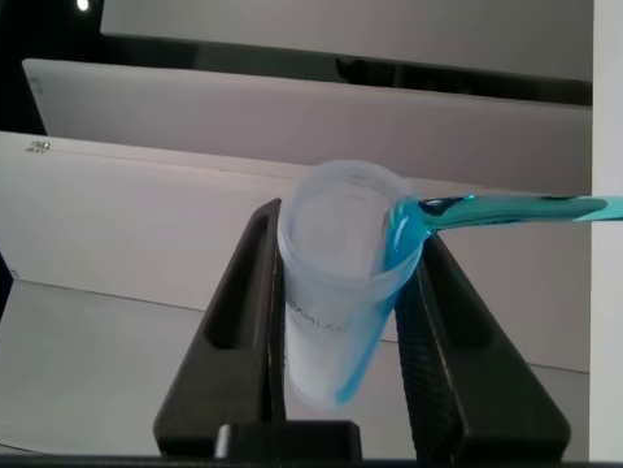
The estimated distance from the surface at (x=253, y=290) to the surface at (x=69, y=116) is 1.207 m.
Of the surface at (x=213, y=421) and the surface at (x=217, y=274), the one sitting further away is the surface at (x=217, y=274).
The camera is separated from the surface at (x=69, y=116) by 1.073 m.
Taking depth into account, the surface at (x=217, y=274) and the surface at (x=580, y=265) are 0.749 m apart.
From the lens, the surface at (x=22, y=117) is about 2.621 m away.
